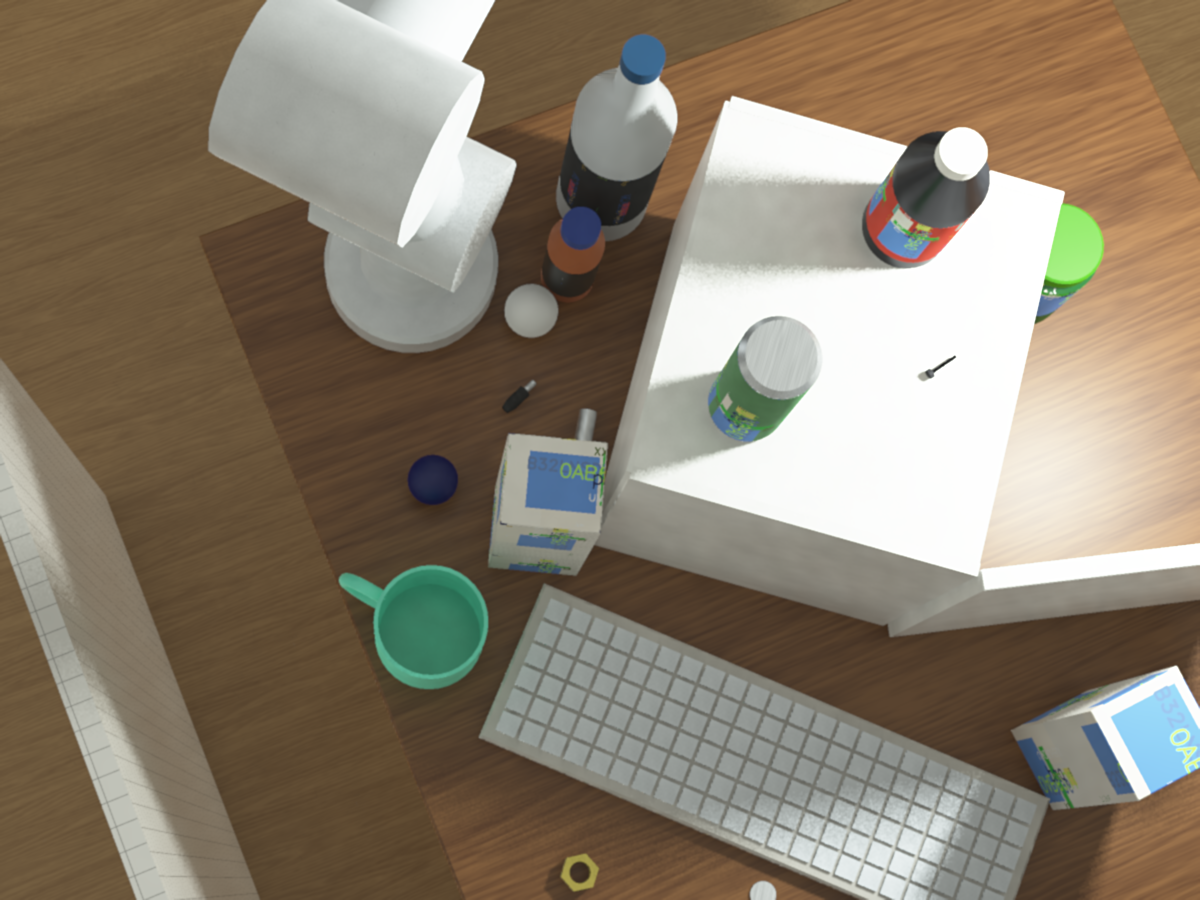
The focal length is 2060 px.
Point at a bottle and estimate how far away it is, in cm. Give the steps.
Location: (619, 140)
Edge pixels: (573, 118), (666, 152)
Apparent size = √((666 − 573)² + (152 − 118)²) = 99 px
Physical size ≈ 7.3 cm
Distance from the camera = focal length × physical size / apparent size = 2060 × 7.3 / 99 = 151.9 cm
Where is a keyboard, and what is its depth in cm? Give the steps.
Location: (757, 762)
Edge pixels: (511, 660), (1022, 877)
Apparent size = √((1022 − 511)² + (877 − 660)²) = 555 px
Physical size ≈ 43.3 cm
Distance from the camera = focal length × physical size / apparent size = 2060 × 43.3 / 555 = 160.7 cm
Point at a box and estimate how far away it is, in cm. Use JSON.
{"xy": [1114, 741], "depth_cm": 145.1}
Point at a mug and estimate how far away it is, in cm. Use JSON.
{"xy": [425, 624], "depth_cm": 161.3}
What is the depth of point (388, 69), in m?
1.080
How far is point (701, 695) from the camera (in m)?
1.609
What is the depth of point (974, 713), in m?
1.644
